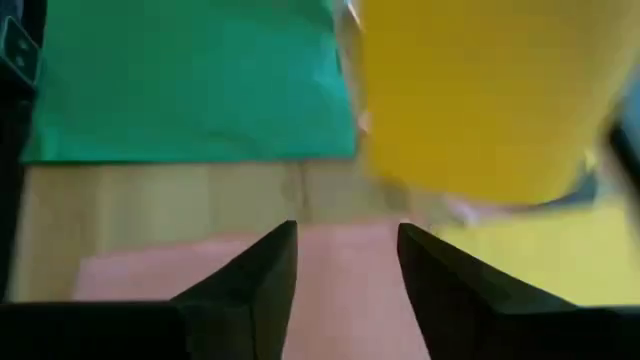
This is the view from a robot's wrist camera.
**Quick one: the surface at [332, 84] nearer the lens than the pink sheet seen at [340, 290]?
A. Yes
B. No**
B

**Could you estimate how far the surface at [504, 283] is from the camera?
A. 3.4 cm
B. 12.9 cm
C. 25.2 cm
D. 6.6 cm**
D

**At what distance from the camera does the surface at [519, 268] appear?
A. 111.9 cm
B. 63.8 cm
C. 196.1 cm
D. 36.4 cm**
D

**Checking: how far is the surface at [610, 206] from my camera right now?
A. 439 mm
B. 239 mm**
A

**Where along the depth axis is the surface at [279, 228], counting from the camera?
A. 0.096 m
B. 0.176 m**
A

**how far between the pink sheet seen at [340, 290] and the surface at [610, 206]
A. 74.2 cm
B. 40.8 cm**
B

